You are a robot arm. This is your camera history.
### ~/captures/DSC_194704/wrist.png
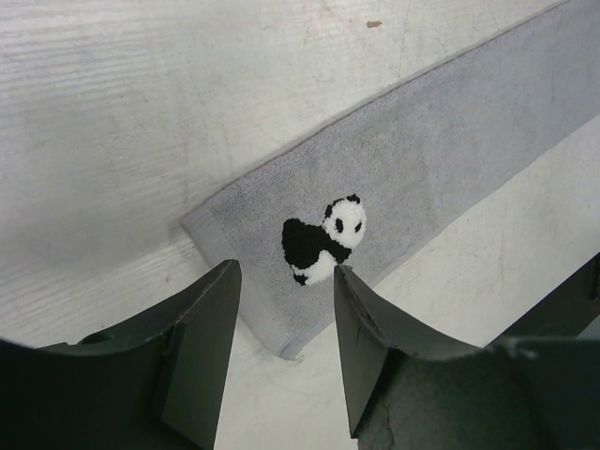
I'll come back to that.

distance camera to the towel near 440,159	29.3 cm
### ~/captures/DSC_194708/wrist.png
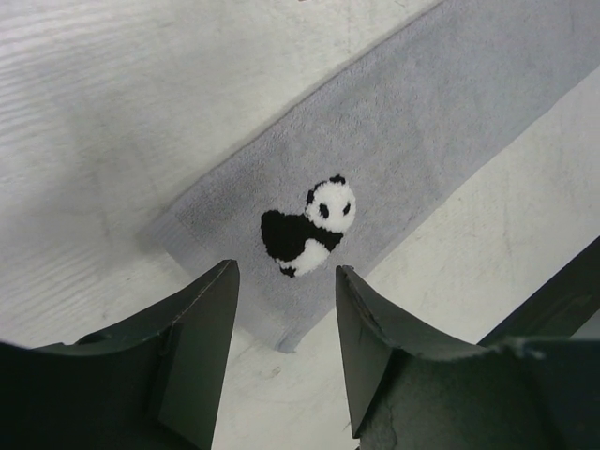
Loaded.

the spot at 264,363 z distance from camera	24.9 cm
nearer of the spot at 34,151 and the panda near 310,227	the spot at 34,151
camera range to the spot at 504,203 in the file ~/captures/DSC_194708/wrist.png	33.2 cm
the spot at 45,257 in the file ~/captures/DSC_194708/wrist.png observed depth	16.8 cm
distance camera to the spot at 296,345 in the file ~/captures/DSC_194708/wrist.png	25.9 cm
